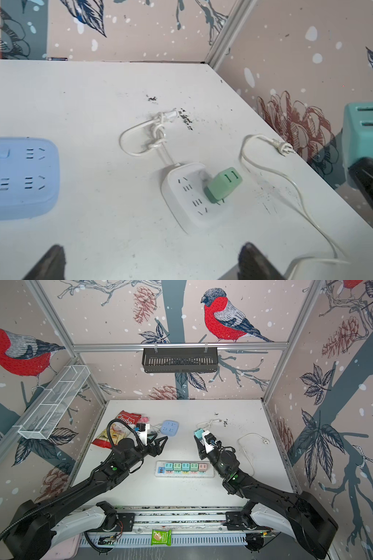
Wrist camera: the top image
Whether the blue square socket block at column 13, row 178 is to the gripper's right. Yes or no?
no
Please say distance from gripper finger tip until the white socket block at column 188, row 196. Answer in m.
I'd put it at 0.293 meters.
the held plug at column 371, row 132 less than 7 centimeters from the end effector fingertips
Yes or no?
no
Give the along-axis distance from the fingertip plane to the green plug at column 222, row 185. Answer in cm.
Around 21.4 centimeters to go.
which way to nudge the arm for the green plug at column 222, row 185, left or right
Right, no doubt.
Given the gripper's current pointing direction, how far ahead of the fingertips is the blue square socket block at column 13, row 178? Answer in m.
0.170 meters in the pointing direction.
